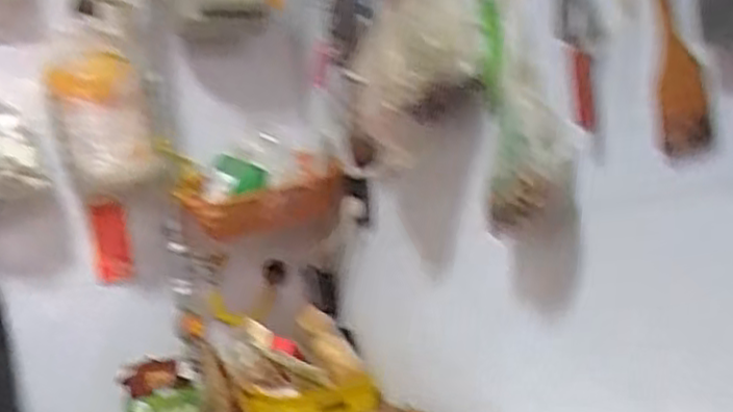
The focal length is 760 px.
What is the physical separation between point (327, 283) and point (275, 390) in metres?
0.28

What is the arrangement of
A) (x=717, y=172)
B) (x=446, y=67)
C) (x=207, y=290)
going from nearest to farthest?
(x=717, y=172), (x=446, y=67), (x=207, y=290)

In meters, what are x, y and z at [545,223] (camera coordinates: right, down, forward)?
(0.219, 0.021, 0.935)

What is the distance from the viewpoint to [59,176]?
1.42 meters

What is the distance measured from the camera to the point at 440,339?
137.0 centimetres

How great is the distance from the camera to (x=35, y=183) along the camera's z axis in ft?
4.44

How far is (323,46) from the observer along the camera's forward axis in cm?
139.1

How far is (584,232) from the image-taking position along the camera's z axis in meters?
0.93

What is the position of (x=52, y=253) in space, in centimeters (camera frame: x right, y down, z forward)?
(-59.6, 9.0, 144.8)

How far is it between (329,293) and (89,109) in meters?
0.60

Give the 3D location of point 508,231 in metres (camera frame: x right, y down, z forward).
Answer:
(0.187, 0.034, 1.005)

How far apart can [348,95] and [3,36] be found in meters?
0.76

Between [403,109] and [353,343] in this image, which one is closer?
[403,109]

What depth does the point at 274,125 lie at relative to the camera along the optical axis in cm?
160.7

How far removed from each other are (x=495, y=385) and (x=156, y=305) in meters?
0.65

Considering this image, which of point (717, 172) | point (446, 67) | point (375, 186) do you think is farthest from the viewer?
point (375, 186)

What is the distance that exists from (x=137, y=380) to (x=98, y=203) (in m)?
0.35

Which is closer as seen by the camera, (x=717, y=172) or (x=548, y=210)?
(x=717, y=172)

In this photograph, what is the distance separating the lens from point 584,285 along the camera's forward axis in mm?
1021

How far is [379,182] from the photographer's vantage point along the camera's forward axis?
1347 millimetres

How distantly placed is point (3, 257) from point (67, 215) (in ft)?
0.48

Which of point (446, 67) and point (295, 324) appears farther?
point (295, 324)

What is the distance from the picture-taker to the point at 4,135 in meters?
1.32
